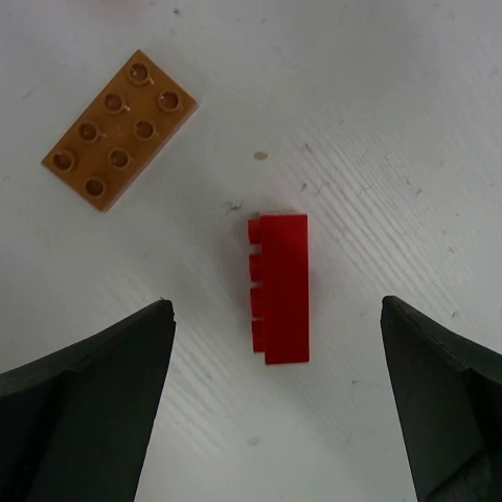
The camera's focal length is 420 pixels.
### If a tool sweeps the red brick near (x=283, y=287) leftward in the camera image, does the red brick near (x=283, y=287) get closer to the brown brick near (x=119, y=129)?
yes

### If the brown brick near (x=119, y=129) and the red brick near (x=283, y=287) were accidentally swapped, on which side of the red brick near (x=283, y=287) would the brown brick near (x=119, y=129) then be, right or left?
right

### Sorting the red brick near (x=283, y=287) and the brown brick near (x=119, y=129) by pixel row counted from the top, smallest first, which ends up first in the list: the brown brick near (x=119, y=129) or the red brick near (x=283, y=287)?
the brown brick

